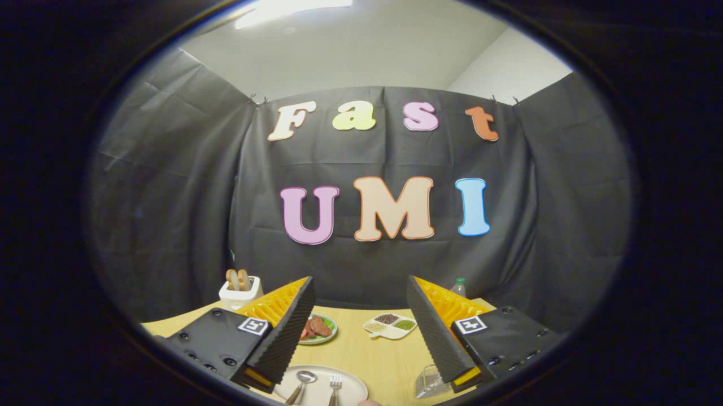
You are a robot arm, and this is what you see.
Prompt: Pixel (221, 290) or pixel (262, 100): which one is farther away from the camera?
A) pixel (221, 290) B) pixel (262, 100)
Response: B)

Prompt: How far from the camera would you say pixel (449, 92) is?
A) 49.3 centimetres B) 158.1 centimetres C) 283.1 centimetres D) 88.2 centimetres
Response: D)

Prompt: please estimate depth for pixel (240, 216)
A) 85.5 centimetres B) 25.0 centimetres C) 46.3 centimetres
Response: A)

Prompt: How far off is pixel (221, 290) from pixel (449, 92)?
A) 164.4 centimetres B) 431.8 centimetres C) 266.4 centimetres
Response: A)

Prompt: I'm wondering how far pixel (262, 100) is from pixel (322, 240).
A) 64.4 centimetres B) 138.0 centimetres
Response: B)

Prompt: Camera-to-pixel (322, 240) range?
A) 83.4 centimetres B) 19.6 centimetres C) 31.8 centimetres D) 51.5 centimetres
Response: A)

